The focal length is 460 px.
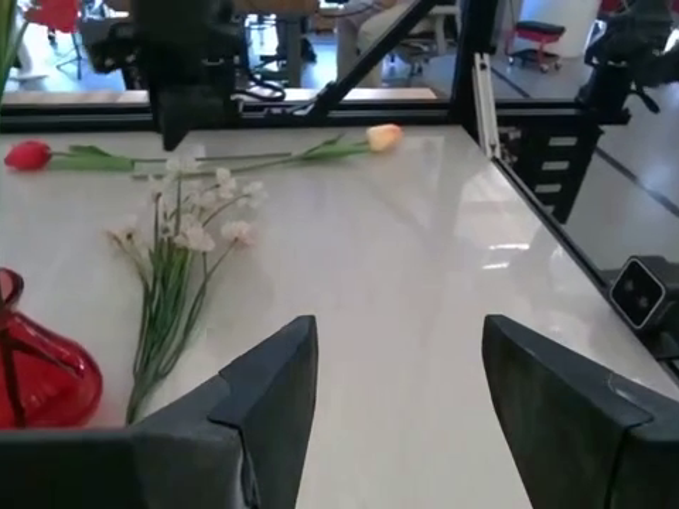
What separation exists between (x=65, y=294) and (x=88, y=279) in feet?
0.071

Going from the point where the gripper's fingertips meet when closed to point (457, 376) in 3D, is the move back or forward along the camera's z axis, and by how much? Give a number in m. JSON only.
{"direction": "forward", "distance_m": 0.212}

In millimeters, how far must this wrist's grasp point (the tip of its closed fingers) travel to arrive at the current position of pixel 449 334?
258

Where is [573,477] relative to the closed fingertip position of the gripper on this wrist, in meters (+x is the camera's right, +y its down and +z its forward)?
(0.021, 0.014, -0.041)

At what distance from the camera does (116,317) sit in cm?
36.1

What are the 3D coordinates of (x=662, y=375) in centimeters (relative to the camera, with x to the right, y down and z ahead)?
(23.6, 8.8, 32.1)

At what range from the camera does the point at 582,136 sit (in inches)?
28.82

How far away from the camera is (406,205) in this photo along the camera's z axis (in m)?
0.506

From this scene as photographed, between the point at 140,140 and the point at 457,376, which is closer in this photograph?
the point at 457,376

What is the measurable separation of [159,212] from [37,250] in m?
0.117

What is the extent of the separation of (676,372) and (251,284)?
1.106ft

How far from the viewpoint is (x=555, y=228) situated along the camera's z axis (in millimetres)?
479

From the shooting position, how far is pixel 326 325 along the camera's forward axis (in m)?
0.358

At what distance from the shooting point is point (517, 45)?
4.569 meters

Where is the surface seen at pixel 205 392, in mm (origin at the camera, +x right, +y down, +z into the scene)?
(-20, 21, 69)

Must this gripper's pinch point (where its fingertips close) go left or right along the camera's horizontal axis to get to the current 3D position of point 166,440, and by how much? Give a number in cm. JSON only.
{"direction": "left", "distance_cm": 3.0}

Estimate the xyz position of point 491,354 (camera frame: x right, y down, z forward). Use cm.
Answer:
(3.3, 2.2, 9.8)

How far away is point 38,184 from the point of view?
52.6cm

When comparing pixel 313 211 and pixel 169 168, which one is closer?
pixel 313 211

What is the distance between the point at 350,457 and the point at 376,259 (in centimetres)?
19.6

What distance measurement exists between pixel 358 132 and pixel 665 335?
46.5cm

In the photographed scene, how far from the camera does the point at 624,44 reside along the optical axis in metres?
0.661

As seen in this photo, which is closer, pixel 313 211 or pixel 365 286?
pixel 365 286

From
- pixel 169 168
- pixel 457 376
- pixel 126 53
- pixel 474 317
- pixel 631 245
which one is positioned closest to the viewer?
pixel 457 376

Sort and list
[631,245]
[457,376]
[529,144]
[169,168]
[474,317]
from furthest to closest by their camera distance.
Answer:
[631,245], [529,144], [169,168], [474,317], [457,376]

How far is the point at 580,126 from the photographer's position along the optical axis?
0.723m

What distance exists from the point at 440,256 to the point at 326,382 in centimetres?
18.0
